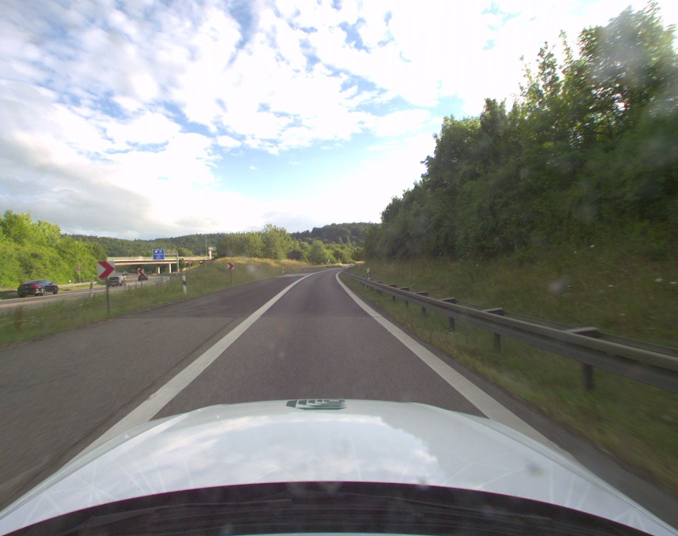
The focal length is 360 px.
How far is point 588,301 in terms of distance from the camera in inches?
363

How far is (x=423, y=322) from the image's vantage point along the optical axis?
351 inches

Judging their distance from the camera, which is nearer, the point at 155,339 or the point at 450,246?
the point at 155,339

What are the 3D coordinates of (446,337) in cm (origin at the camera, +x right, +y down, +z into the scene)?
(207, 134, 726)

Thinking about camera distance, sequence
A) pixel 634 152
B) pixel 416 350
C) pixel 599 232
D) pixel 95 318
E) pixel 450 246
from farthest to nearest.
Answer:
pixel 450 246
pixel 599 232
pixel 634 152
pixel 95 318
pixel 416 350

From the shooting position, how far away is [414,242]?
32615 millimetres

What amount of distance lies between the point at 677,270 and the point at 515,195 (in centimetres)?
897

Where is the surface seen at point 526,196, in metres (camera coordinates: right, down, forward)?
(8.08, -3.06, 16.34)

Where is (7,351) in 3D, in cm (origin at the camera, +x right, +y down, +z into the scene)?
(-608, 152, 613)

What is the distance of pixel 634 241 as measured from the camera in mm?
10118

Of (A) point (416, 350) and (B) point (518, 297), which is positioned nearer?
(A) point (416, 350)

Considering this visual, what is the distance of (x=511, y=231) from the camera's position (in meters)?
16.6

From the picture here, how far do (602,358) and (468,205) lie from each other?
1626 centimetres

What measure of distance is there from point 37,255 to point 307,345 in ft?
193

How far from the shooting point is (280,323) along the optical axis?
9.23 meters

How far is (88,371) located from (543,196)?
1715 cm

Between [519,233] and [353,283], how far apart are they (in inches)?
491

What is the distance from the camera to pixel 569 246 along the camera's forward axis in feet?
43.6

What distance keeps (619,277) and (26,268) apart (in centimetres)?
6229

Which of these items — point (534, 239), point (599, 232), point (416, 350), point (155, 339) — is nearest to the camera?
point (416, 350)

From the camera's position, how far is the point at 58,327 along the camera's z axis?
27.0 feet

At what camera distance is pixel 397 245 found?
34.2 metres

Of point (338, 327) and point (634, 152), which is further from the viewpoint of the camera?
point (634, 152)
